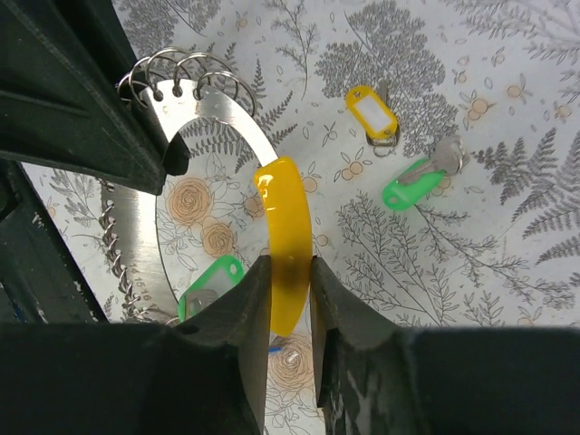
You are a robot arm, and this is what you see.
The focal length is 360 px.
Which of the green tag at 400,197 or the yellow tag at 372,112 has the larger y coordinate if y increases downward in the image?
the green tag
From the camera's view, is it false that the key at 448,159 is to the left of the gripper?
yes
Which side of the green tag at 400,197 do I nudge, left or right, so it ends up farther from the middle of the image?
left
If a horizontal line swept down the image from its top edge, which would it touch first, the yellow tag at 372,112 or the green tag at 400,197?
the yellow tag
